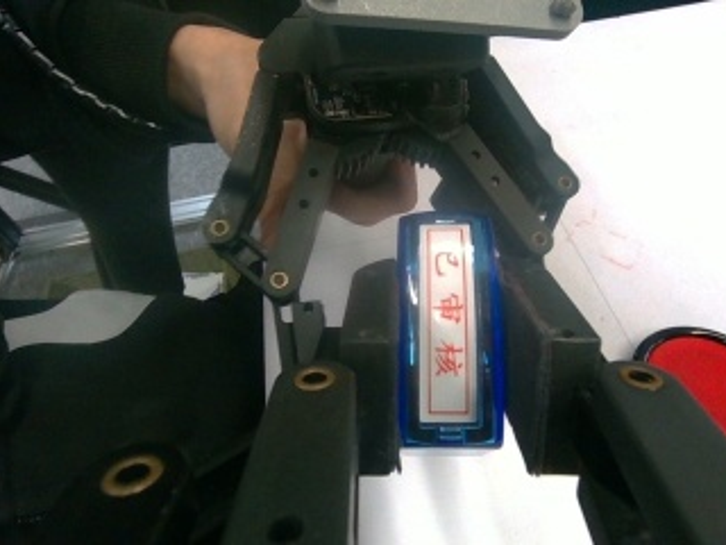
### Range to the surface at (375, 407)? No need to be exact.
about 8 cm

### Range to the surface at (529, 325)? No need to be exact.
about 8 cm

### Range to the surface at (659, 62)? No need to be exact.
about 42 cm

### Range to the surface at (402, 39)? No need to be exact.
about 14 cm

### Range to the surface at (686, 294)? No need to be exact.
about 27 cm

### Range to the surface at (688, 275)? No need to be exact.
about 28 cm

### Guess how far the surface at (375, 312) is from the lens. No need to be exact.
about 8 cm

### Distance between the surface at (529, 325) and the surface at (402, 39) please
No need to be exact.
about 10 cm

